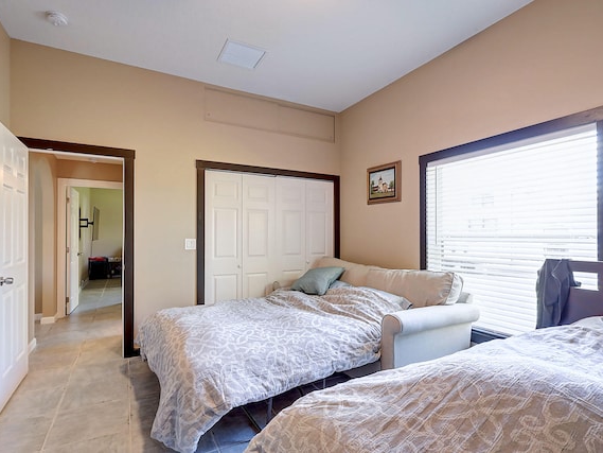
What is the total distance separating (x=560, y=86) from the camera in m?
2.28

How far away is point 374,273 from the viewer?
330 centimetres

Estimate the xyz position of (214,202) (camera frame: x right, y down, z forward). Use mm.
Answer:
(-988, -277, 3699)

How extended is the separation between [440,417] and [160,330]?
2143 mm

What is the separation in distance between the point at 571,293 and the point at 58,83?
448 centimetres

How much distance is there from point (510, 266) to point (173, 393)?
8.48 ft

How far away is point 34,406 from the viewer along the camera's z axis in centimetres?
229

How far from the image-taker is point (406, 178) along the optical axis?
137 inches

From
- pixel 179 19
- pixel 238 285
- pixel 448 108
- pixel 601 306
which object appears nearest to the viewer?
pixel 601 306

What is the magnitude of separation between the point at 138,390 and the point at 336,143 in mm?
3594

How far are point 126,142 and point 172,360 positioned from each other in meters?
2.33

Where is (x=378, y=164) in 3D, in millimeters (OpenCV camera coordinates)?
(909, -722, 3838)

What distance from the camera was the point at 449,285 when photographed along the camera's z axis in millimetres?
2674

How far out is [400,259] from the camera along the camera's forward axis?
3.52 m

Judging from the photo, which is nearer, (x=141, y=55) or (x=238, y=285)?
(x=141, y=55)

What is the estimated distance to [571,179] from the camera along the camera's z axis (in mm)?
2253

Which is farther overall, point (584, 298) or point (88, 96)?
point (88, 96)

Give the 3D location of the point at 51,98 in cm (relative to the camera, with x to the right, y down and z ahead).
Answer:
(-231, -119, 299)

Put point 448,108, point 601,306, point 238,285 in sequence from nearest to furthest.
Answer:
point 601,306 < point 448,108 < point 238,285

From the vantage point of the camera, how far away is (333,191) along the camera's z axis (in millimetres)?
4492

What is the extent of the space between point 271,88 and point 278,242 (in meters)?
1.82

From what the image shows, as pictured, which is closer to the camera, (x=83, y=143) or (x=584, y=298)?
(x=584, y=298)

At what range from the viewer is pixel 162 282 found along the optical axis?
3402mm
